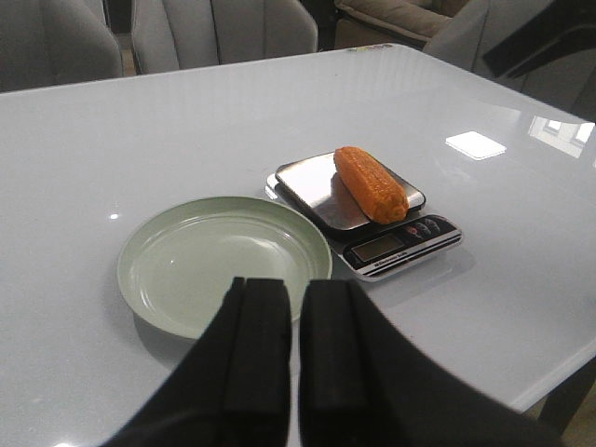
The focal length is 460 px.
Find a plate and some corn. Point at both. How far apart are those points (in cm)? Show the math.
Plate: pixel (181, 261), depth ~ 45.2 cm
Corn: pixel (377, 193), depth ~ 45.6 cm
Offset across the image ~ 20.6 cm
Depth offset = 45.6 - 45.2 = 0.4 cm
Straight-line distance = sqrt(offset across the image**2 + depth offset**2) = sqrt(20.6**2 + 0.4**2) = 20.6 cm
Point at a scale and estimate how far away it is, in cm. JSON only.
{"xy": [377, 250], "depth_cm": 46.2}
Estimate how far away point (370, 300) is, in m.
0.102
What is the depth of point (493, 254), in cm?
51.0
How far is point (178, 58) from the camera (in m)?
1.160
